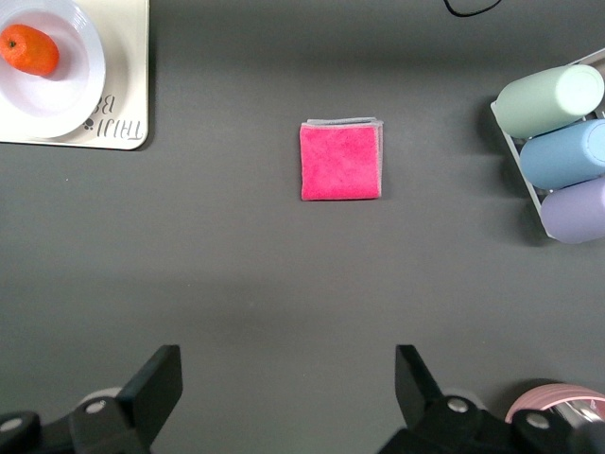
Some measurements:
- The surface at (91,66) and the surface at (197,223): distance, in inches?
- 12.0 in
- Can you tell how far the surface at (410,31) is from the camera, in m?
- 0.535 m
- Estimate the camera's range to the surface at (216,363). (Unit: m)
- 0.638 m
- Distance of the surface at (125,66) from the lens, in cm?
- 58.5 cm
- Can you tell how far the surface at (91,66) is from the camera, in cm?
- 58.9 cm
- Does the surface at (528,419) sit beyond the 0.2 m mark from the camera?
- no
